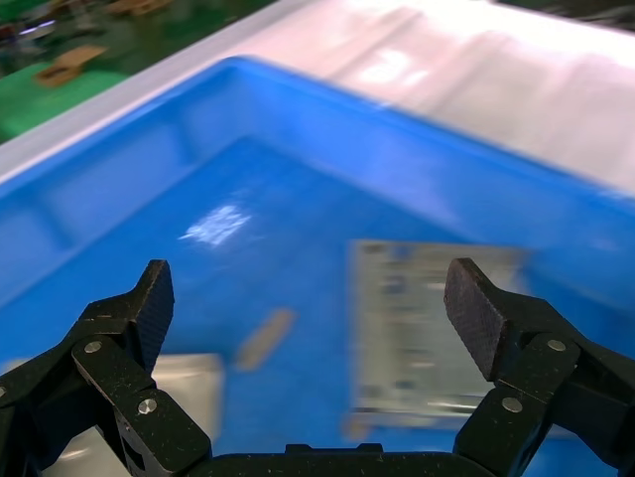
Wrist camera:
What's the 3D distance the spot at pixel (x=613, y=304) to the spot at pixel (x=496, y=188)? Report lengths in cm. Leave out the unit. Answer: 10.2
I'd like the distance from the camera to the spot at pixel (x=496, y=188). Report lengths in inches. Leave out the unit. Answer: 11.8
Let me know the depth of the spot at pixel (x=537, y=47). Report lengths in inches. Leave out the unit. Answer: 19.5
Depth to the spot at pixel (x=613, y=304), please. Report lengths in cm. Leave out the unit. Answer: 29.0
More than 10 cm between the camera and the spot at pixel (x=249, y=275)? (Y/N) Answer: Y
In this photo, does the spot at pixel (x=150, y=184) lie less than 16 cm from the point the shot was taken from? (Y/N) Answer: N
